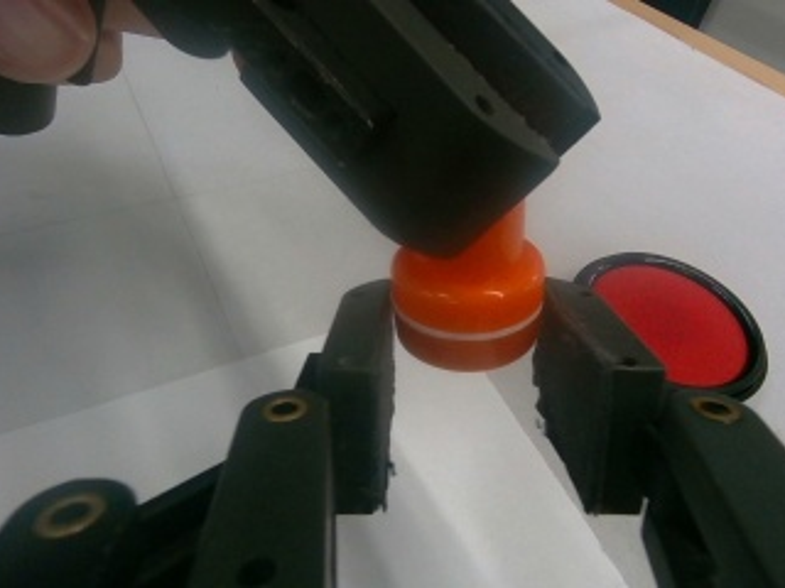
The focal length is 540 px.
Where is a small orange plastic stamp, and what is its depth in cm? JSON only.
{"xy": [467, 297], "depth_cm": 8.8}
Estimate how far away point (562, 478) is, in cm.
15.5
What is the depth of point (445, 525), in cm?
14.2
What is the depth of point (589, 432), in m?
0.079
